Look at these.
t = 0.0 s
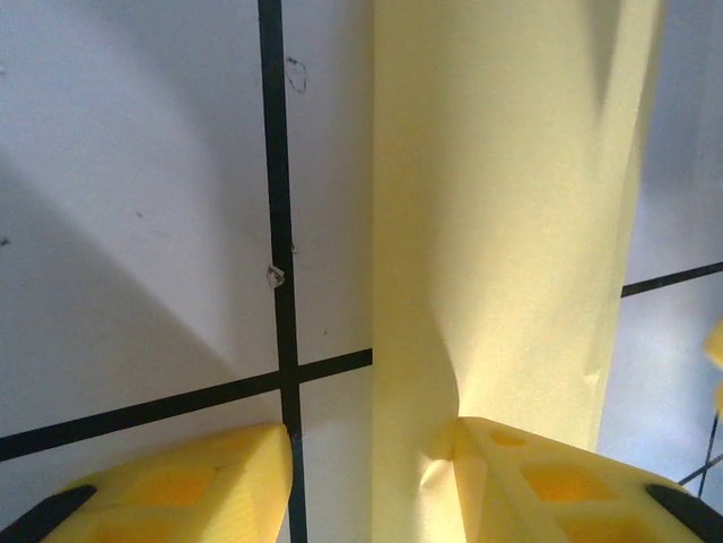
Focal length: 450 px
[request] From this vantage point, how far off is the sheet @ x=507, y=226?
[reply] 10.2 cm
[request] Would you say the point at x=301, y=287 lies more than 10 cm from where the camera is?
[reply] no
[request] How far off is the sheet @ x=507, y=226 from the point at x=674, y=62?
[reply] 7.9 cm
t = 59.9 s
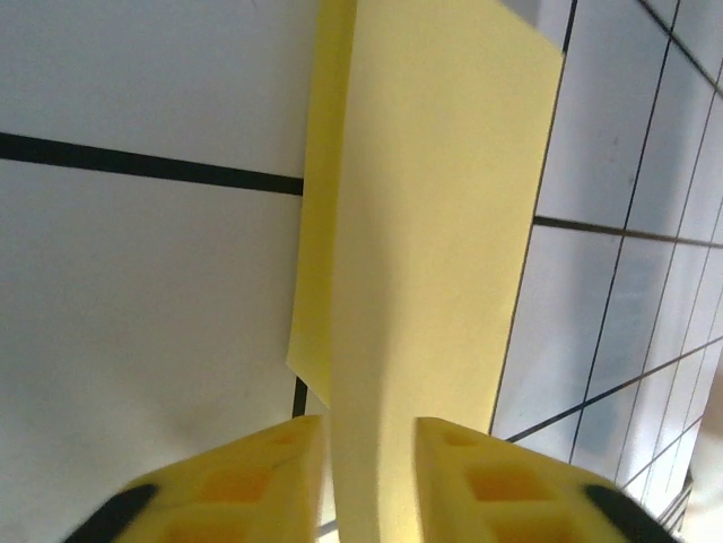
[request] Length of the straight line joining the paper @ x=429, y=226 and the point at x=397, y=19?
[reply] 5.6 cm
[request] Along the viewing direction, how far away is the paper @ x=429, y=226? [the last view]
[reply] 13.5 cm
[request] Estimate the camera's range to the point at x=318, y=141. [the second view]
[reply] 10.3 cm
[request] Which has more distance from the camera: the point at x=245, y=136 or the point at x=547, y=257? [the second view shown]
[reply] the point at x=547, y=257
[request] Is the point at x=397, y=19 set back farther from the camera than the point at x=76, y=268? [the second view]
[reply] yes
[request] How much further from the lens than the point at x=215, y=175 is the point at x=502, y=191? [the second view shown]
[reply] 6.6 cm
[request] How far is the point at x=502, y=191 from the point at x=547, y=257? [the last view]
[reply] 4.9 cm
